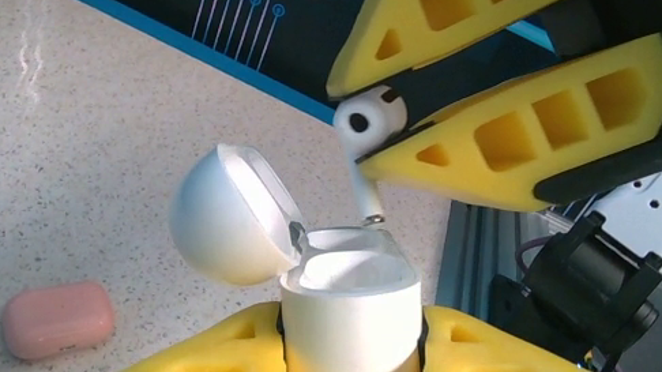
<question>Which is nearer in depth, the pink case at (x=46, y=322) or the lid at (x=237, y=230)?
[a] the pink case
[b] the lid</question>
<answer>[b] the lid</answer>
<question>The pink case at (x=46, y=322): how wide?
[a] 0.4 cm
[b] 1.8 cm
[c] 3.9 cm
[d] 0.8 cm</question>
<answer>[c] 3.9 cm</answer>
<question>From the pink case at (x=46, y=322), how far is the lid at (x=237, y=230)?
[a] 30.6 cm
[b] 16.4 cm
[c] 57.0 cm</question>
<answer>[a] 30.6 cm</answer>
